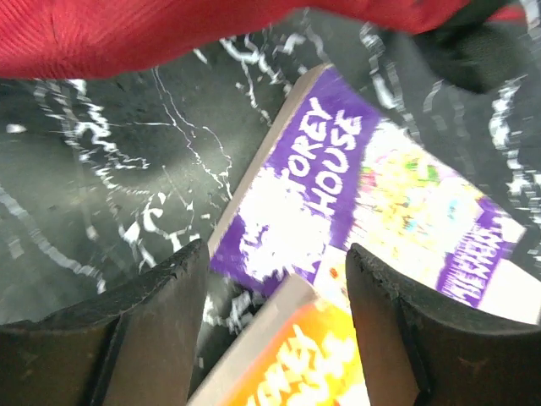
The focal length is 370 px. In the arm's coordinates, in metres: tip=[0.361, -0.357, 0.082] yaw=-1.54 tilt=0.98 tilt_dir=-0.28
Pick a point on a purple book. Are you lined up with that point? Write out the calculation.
Purple book: pixel (344, 185)
Going straight down, the gripper lands at: (238, 243)
Gap right in the picture: about 0.065 m
Gap up in the picture: about 0.033 m
Picture right, in the arm's axes = (cos(yaw), sin(yaw)) = (cos(-1.54), sin(-1.54)) = (0.031, -1.000)
Picture up, in the arm's axes = (-sin(yaw), cos(yaw)) = (1.000, 0.031)
Move = gap right * picture right + gap up * picture up = 0.065 * (0.031, -1.000) + 0.033 * (1.000, 0.031) = (0.035, -0.064) m
New position = tip + move = (0.361, -0.357) + (0.035, -0.064) = (0.396, -0.421) m
Distance to move = sqrt(0.035^2 + (-0.064)^2) = 0.073 m
Lined up (within 0.02 m)? 0.073 >= 0.02, so no
